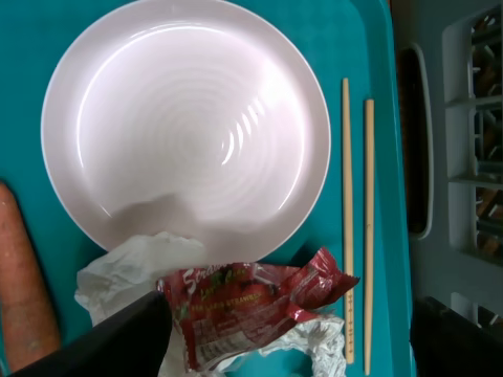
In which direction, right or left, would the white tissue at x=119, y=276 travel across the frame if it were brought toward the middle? Right
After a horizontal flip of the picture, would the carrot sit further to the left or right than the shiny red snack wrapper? Right
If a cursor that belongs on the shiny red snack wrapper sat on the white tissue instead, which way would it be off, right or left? Left
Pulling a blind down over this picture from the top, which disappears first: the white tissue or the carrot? The white tissue
